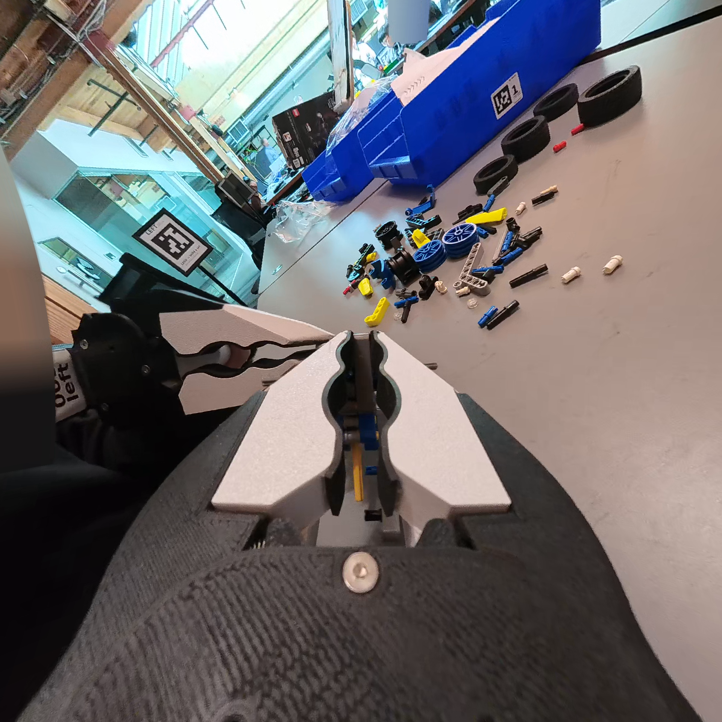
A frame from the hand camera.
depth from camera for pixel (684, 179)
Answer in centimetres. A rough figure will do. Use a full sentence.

The distance from the camera to pixel (684, 179) is 18 centimetres.

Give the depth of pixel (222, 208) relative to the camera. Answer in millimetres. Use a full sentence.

The z-distance from the camera to pixel (222, 208) is 2970 millimetres.

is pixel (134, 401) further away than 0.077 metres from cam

Yep

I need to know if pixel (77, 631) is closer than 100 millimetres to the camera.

Nope

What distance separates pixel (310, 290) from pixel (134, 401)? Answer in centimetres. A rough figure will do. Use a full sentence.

The 3D distance between pixel (310, 290) and pixel (134, 401) comes to 33 centimetres.

